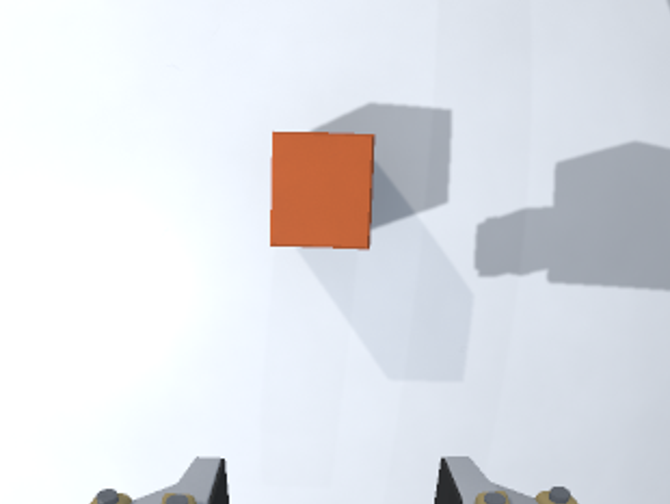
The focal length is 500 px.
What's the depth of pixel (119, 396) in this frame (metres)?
Roughly 0.243 metres from the viewpoint.

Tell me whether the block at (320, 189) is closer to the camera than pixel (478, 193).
Yes

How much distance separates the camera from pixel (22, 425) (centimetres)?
Depth: 24.5 centimetres.

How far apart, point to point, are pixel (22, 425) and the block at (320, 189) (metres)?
Somewhere around 0.232 metres.

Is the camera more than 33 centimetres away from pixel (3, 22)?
No

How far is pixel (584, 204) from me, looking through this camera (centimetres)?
23.3 centimetres.

